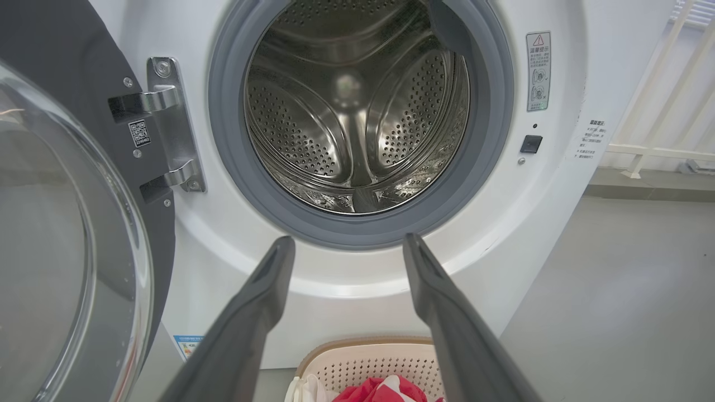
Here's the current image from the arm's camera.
Q: What depth does the camera see the point at column 371, row 231 at in centimetres? No need to be exact. Write numbers in words.
A: forty-two centimetres
Q: Is the camera closer to the point at column 656, row 281 than to the point at column 419, row 332?
A: no
Q: How far away from the viewer does the point at column 206, row 262 sit in centimetres? No need to be exact. Write numbers in words.
A: thirty-eight centimetres
Q: What depth would a depth sensor at the camera report for the point at column 193, row 234 in centimetres? No need to be exact. Write numbers in words.
A: thirty-six centimetres
Q: Is the point at column 534, row 158 nearer to the camera than the point at column 118, row 331, or the other way round?
A: the point at column 118, row 331
